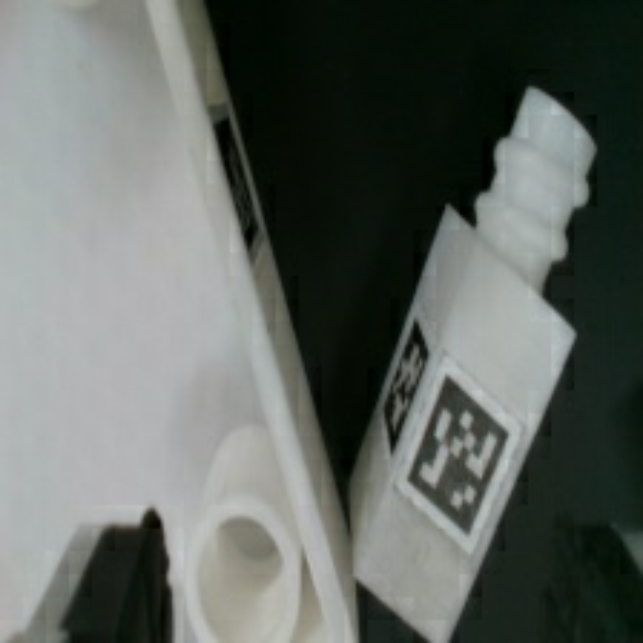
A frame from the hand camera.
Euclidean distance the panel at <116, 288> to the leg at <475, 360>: 11.0cm
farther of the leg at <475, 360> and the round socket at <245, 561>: the round socket
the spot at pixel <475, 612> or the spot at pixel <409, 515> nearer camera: the spot at pixel <409, 515>
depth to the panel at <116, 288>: 14.5cm
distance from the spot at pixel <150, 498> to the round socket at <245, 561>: 3.6cm
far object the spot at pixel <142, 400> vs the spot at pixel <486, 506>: the spot at pixel <142, 400>
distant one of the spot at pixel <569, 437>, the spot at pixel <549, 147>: the spot at pixel <569, 437>
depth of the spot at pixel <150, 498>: 15.8cm
